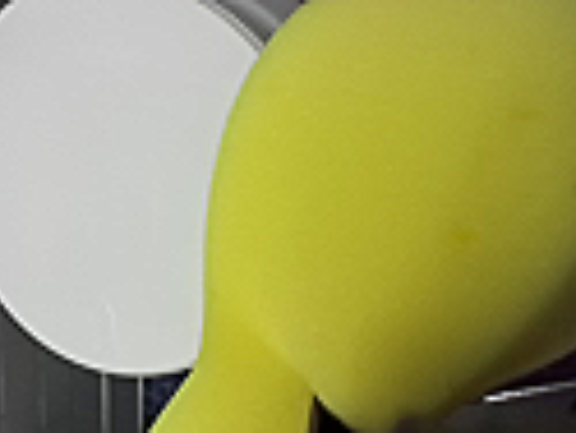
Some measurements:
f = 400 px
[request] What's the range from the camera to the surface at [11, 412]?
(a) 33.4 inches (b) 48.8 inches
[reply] a
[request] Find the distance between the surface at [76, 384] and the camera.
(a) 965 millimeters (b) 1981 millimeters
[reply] a
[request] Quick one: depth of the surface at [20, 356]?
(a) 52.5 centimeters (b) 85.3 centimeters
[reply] b
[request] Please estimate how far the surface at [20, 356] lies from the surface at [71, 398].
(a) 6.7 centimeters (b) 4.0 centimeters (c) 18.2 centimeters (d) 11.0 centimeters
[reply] c
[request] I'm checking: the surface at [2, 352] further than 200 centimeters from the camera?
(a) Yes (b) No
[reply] b
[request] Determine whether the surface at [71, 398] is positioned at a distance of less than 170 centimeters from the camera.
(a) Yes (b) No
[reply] a
